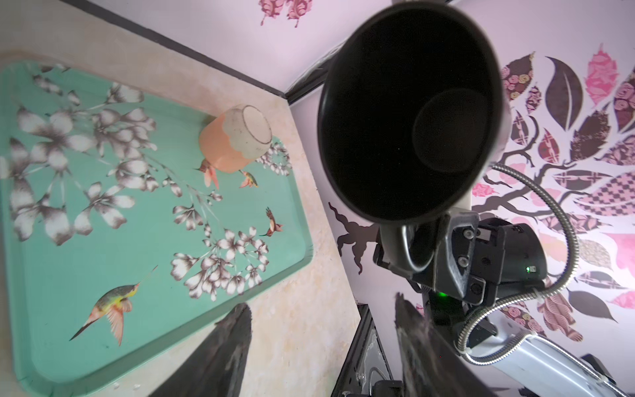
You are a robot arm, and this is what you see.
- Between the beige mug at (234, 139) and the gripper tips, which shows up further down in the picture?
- the gripper tips
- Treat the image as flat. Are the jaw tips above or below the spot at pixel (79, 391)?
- above
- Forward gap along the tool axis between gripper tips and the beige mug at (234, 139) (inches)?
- 11.4 in
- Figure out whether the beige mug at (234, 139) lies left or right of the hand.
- left
